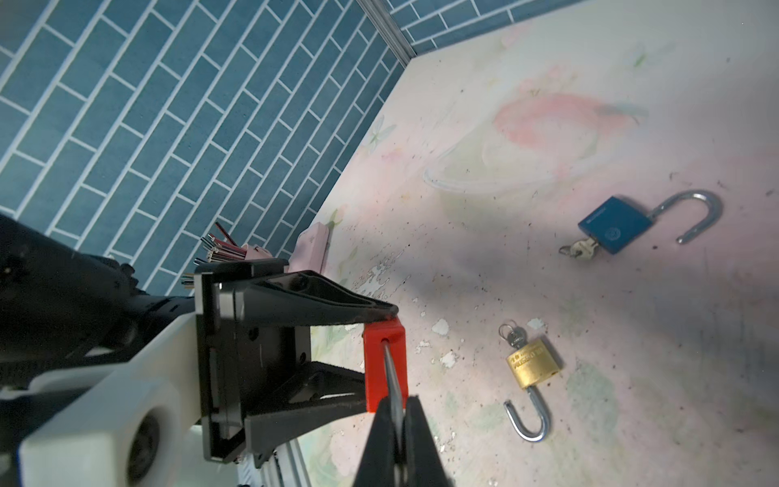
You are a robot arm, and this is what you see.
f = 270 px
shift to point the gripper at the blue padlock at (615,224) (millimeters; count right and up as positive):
+186, +6
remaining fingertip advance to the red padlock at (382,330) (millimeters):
43
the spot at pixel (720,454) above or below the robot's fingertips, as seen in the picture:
below
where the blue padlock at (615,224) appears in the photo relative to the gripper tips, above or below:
above
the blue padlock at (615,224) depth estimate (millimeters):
230
